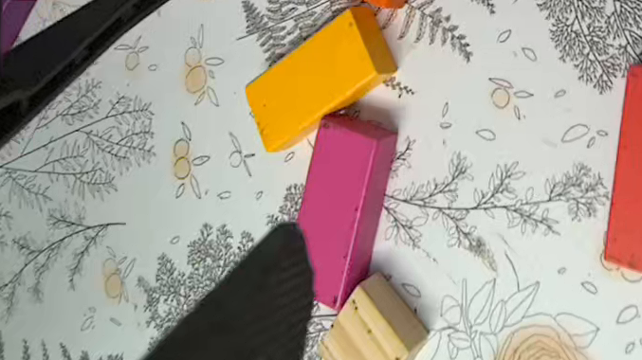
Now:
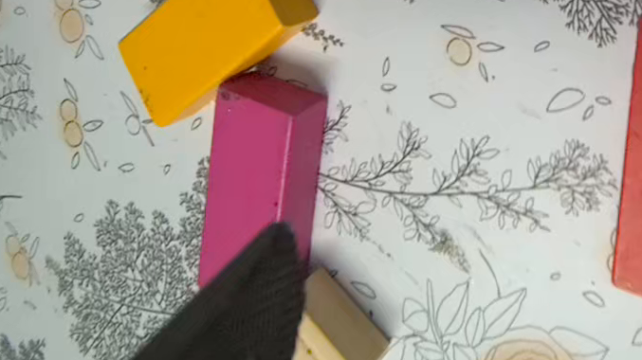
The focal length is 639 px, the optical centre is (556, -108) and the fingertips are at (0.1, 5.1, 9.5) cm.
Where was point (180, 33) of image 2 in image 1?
[291, 80]
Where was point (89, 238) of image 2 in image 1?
[181, 257]
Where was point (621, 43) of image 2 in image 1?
[615, 90]
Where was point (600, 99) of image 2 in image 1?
[600, 132]
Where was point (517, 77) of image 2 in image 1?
[541, 116]
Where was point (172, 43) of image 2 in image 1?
[284, 87]
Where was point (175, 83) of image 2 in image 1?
[286, 117]
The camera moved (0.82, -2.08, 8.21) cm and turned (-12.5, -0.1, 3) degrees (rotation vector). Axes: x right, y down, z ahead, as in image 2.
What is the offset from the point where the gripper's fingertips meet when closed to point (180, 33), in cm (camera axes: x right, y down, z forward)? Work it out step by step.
In image 1: (291, 80)
Lens distortion: small
Without the rotation = (291, 80) rotated by (12.5, 0.1, -3) degrees = (309, -52)
Shift in x = 309 - 180 = 129 px
Pixels from centre = 309 - 556 = -247 px
Depth = (focal length * move right - pixels from centre * move ahead) / shift = (639 * 0.82 - (-247) * 8.21) / 129 = (523.98 - (-2027.87)) / 129 = 2551.85 / 129 = 19.8 cm
Right of the camera: about -11.7 cm
Down from the camera: about 4.1 cm
Offset = (right, down, depth) - fingertips = (-11.7, 4.1, 19.8) - (0.1, 5.1, 9.5) = (-11.8, -1.0, 10.3) cm
Between the fingers? no
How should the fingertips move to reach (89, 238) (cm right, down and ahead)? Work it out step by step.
In image 1: (181, 257)
Lens distortion: small
Without the rotation = (181, 257) rotated by (12.5, 0.1, -3) degrees = (232, 107)
Shift in x = 232 - 89 = 143 px
Pixels from centre = 232 - 556 = -324 px
Depth = (focal length * move right - pixels from centre * move ahead) / shift = (639 * 0.82 - (-324) * 8.21) / 143 = (523.98 - (-2660.04)) / 143 = 3184.02 / 143 = 22.3 cm
Right of the camera: about -16.4 cm
Down from the camera: about 11.3 cm
Offset = (right, down, depth) - fingertips = (-16.4, 11.3, 22.3) - (0.1, 5.1, 9.5) = (-16.5, 6.2, 12.8) cm
Between the fingers? no
